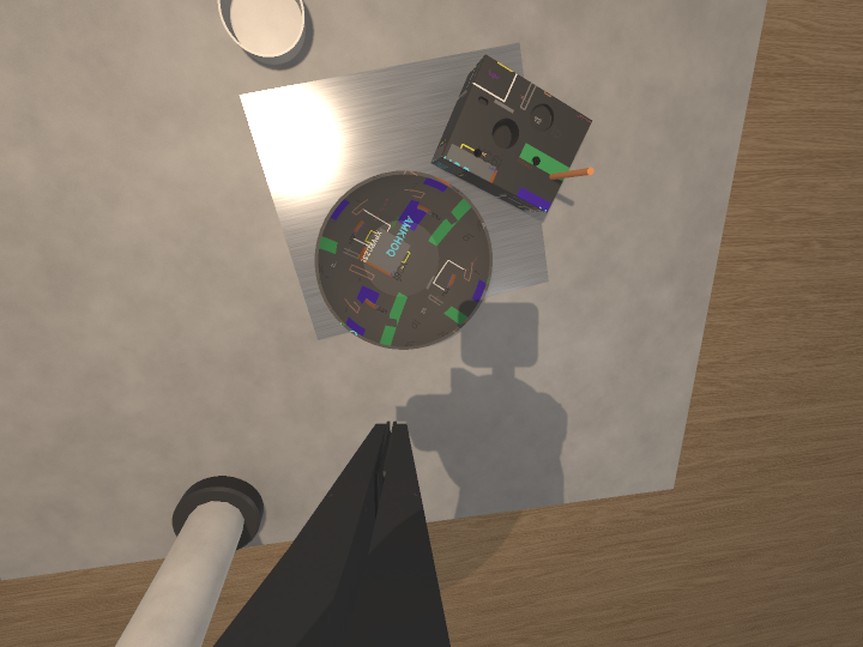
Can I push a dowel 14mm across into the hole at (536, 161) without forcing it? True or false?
False
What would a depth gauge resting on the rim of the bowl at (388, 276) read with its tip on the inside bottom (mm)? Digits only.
46
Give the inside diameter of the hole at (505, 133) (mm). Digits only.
24
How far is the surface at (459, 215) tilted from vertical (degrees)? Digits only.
39
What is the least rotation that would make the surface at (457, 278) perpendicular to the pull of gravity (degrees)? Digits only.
47
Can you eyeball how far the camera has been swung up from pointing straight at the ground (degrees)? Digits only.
19
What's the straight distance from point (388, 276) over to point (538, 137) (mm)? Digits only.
190
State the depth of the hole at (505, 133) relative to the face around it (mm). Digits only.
19
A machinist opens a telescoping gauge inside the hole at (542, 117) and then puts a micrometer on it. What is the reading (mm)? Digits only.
22
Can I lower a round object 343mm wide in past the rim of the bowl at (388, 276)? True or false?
False
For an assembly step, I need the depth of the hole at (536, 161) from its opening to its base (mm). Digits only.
15
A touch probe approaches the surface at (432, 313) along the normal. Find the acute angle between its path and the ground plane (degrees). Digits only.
43
